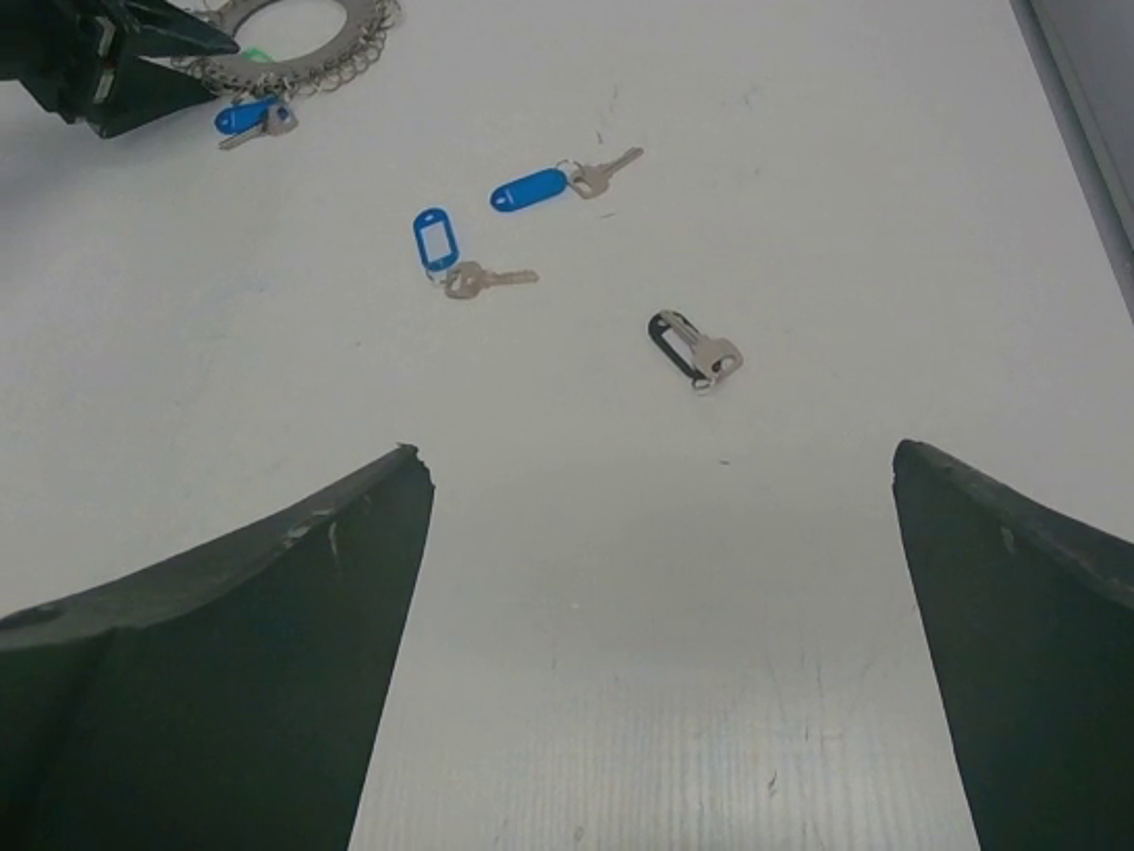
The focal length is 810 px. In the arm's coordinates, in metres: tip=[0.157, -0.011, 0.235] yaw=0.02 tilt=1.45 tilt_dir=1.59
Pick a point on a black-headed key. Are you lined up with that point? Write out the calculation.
Black-headed key: pixel (692, 347)
Going straight down, the gripper lands at: (688, 696)
Offset right in the image ≈ 0.005 m
Offset up in the image ≈ 0.173 m
Image right, in the arm's axes = (cos(yaw), sin(yaw)) = (cos(0.02), sin(0.02)) = (1.000, 0.020)
Image up, in the arm's axes = (-sin(yaw), cos(yaw)) = (-0.020, 1.000)
Move = offset right · image right + offset up · image up = 0.005 · (1.000, 0.020) + 0.173 · (-0.020, 1.000) = (0.002, 0.173) m
Goal = tip + move = (0.157, -0.011) + (0.002, 0.173) = (0.159, 0.162) m
Length of the move = √(0.002² + 0.173²) = 0.173 m
Lined up (within 0.02 m)? 0.173 ≥ 0.02, so no
